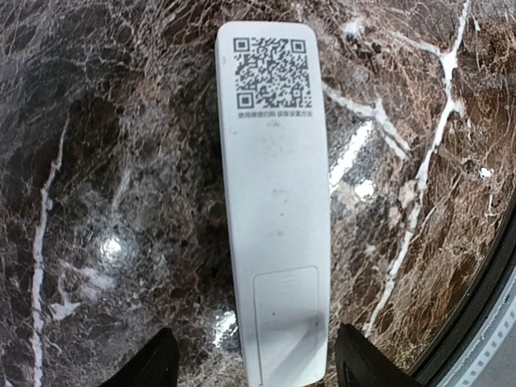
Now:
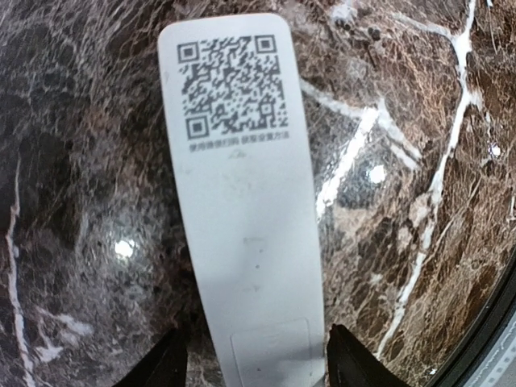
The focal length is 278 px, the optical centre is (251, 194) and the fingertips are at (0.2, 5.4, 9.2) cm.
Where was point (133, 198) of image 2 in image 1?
[174, 160]
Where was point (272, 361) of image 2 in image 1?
[286, 306]
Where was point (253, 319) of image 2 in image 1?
[274, 263]
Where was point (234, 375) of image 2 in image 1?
[251, 318]
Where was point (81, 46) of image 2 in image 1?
[138, 29]
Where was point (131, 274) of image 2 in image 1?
[163, 228]
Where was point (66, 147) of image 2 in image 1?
[117, 112]
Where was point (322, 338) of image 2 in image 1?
[327, 297]
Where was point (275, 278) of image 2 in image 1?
[294, 226]
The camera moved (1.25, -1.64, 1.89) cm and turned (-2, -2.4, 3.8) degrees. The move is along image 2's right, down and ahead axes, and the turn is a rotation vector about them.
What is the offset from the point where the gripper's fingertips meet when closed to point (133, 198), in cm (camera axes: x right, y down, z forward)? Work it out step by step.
In image 1: (174, 160)
Lens distortion: too large to triangulate
Depth by eye ~ 8.6 cm
Right of the camera ~ -3.9 cm
Down from the camera ~ 0.1 cm
From the fingertips = (right, down, depth) - fingertips = (-3.9, 0.1, 8.6) - (0.2, 5.4, 9.2) = (-4.1, -5.3, -0.6) cm
Between the fingers? no
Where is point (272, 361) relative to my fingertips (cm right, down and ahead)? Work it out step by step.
In image 1: (286, 306)
Lens distortion: too large to triangulate
Depth by eye ~ 7.7 cm
Right of the camera ~ 0.7 cm
Down from the camera ~ 5.3 cm
From the fingertips = (right, down, depth) - fingertips = (0.7, 5.3, 7.7) - (0.2, 5.4, 9.2) = (0.5, -0.1, -1.5) cm
Between the fingers? yes
